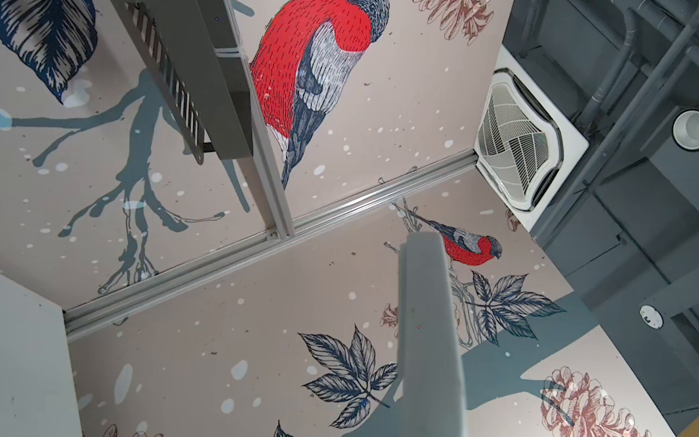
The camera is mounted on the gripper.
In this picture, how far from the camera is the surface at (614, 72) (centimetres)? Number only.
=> 182.1
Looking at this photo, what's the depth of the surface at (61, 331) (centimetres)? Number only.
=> 76.4
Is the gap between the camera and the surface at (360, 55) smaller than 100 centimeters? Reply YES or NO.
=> YES.
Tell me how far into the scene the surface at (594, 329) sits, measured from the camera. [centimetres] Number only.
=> 74.6
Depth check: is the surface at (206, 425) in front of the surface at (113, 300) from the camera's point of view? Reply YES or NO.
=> YES.
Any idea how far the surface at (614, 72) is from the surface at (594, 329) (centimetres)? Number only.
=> 167.3
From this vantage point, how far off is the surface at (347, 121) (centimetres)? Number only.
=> 77.1
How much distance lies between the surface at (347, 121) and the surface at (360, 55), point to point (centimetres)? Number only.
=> 13.0
